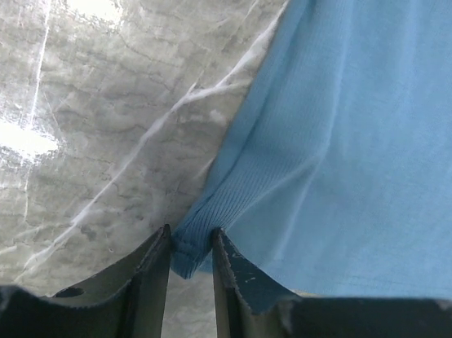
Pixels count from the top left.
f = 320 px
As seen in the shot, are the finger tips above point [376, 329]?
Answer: yes
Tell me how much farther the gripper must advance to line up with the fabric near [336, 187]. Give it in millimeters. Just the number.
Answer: 34
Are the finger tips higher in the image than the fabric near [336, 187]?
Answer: no
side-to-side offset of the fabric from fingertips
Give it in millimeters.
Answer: right 78
